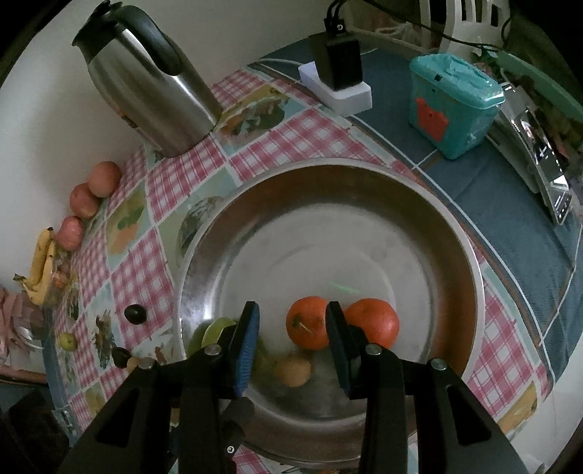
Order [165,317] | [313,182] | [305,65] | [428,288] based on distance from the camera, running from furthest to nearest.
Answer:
[305,65]
[165,317]
[313,182]
[428,288]

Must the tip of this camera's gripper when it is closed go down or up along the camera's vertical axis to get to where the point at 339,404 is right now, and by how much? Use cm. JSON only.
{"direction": "down", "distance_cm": 8.0}

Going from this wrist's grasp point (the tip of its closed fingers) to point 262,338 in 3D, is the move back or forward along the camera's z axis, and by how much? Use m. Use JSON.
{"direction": "forward", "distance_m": 0.041}

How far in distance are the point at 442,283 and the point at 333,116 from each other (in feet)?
0.67

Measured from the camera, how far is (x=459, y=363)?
0.10 m

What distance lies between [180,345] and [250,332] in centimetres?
10.2

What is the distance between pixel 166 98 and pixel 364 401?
0.38 m

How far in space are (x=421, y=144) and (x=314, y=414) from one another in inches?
10.44

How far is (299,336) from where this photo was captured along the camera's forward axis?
0.435ft

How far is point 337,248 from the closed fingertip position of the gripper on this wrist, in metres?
0.07

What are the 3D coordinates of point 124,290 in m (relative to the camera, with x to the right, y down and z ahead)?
(-0.223, 0.053, 0.236)

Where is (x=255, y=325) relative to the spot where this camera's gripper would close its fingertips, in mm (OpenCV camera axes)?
(-19, 1, -22)

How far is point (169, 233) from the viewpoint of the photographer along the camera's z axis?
0.23m

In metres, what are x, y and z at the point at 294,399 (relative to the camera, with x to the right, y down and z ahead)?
(0.003, 0.116, 0.148)

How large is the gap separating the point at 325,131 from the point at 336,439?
0.28m

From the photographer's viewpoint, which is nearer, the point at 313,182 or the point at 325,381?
the point at 325,381

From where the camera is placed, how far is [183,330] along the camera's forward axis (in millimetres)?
161

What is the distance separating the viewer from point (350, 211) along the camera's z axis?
0.18 meters

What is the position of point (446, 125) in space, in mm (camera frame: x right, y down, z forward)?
(137, -110, 138)

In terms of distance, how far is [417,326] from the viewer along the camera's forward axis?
13.8 centimetres

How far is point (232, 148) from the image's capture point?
0.799ft

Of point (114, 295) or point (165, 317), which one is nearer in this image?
point (165, 317)

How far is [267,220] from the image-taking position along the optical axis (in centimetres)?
19.3

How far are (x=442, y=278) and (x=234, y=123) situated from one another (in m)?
0.30

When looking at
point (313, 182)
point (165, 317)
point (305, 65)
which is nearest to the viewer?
point (313, 182)

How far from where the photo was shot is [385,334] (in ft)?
0.38

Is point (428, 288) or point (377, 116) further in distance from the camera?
point (377, 116)
